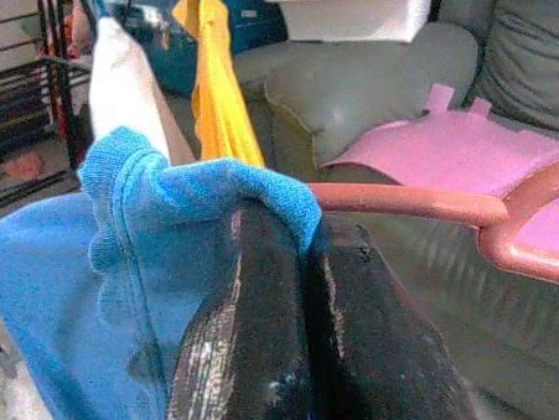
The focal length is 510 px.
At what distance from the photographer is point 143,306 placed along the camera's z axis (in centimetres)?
12.2

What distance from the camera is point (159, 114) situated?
2.792 feet

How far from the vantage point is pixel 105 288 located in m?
0.12

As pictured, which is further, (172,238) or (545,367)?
(545,367)

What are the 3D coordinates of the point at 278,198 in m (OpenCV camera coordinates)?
(0.000, -0.002, 0.088)

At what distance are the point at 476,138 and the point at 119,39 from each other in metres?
0.73

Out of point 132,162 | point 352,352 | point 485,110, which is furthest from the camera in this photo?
point 485,110

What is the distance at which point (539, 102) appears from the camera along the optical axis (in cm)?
114.4

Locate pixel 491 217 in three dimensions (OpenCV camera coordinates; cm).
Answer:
(5.7, 0.2, 13.7)

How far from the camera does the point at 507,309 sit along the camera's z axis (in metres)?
0.81

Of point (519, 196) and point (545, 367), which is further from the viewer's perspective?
point (545, 367)

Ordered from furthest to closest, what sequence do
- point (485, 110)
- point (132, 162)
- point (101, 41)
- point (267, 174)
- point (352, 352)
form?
point (485, 110), point (101, 41), point (132, 162), point (267, 174), point (352, 352)

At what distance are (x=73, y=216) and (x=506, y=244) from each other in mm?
136

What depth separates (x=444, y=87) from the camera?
1.17m

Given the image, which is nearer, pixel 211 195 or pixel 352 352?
pixel 352 352

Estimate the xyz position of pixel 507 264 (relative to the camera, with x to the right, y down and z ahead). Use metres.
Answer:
(0.065, 0.016, 0.144)

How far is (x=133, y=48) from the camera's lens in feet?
2.64

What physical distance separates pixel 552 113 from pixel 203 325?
1257 mm

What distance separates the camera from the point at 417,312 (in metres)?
0.07

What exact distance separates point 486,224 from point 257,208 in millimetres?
77

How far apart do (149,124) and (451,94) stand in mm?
715

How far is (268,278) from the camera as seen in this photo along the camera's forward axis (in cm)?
6.9
